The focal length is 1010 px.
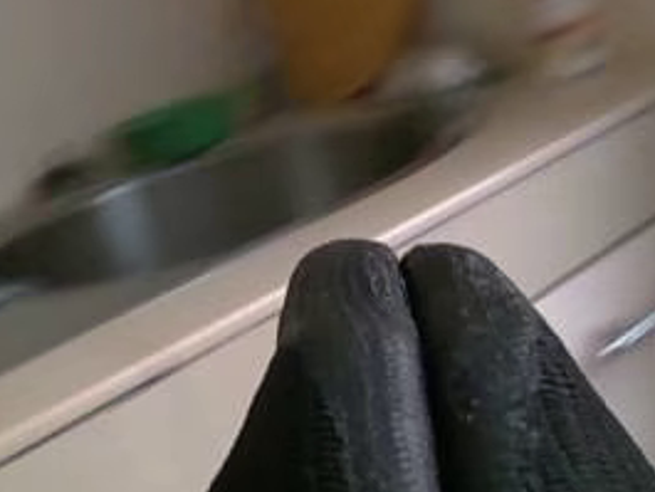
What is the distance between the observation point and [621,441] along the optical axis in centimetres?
7.0

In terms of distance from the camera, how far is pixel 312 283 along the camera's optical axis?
85mm

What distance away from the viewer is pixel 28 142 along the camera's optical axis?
3.066 ft

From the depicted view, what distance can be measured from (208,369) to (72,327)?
3.86 inches

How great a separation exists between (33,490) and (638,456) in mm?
366

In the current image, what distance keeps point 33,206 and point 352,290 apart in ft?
2.829

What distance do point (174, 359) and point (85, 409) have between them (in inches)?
1.74

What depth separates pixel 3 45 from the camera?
913 mm

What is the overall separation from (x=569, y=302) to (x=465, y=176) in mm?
105

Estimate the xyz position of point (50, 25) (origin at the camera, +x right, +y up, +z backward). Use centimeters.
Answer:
(-26.8, 21.1, -94.0)

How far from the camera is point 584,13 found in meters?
0.783

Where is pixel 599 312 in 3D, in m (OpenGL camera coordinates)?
(0.170, -0.042, -0.628)

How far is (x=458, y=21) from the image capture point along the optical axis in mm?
906

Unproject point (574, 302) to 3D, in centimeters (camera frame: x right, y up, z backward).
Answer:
(15.0, -3.5, -61.1)

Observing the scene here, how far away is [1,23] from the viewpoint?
910 millimetres

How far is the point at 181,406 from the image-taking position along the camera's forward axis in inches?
17.34

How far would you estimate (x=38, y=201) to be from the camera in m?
0.911

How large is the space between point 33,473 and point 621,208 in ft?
1.324
